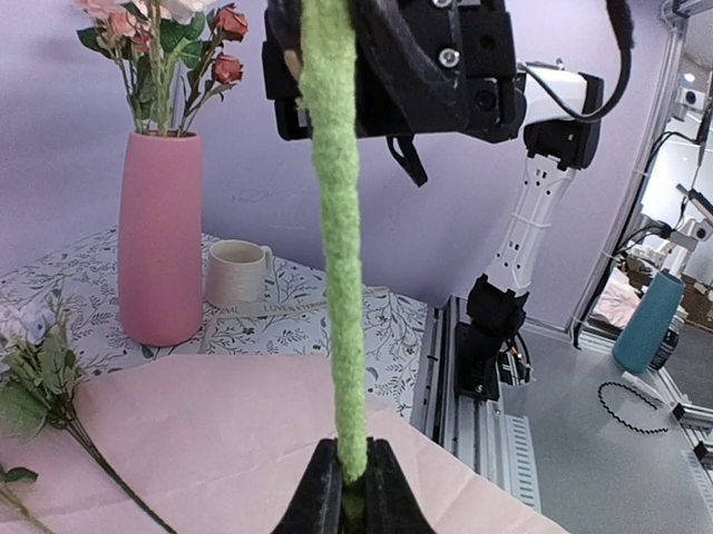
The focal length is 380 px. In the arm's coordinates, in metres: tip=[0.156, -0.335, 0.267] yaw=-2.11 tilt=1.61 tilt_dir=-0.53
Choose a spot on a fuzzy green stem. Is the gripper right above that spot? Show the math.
Fuzzy green stem: at (337, 246)
Going straight down, the gripper lands: below the image
Offset right in the image ≈ -0.016 m
Offset up in the image ≈ -0.002 m
Image right, in the arm's axes = (cos(yaw), sin(yaw)) = (cos(-2.11), sin(-2.11)) = (-0.513, -0.858)
Image up, in the arm's axes = (-sin(yaw), cos(yaw)) = (0.858, -0.513)
Move = offset right * image right + offset up * image up = -0.016 * (-0.513, -0.858) + (-0.002) * (0.858, -0.513) = (0.006, 0.015) m
Target = tip + move = (0.156, -0.335) + (0.006, 0.015) = (0.162, -0.320) m
Distance to move = sqrt(0.006^2 + 0.015^2) = 0.016 m
Lined up (within 0.02 m)? 0.016 < 0.02, so yes
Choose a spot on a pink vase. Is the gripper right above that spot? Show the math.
Pink vase: at (162, 238)
Going straight down, the gripper lands: below the image
Offset right in the image ≈ -0.202 m
Offset up in the image ≈ 0.308 m
Image right, in the arm's axes = (cos(yaw), sin(yaw)) = (cos(-2.11), sin(-2.11)) = (-0.513, -0.858)
Image up, in the arm's axes = (-sin(yaw), cos(yaw)) = (0.858, -0.513)
Move = offset right * image right + offset up * image up = -0.202 * (-0.513, -0.858) + 0.308 * (0.858, -0.513) = (0.368, 0.015) m
Target = tip + move = (0.156, -0.335) + (0.368, 0.015) = (0.524, -0.320) m
Distance to move = sqrt(0.368^2 + 0.015^2) = 0.368 m
Lined up (within 0.02 m)? 0.368 >= 0.02, so no
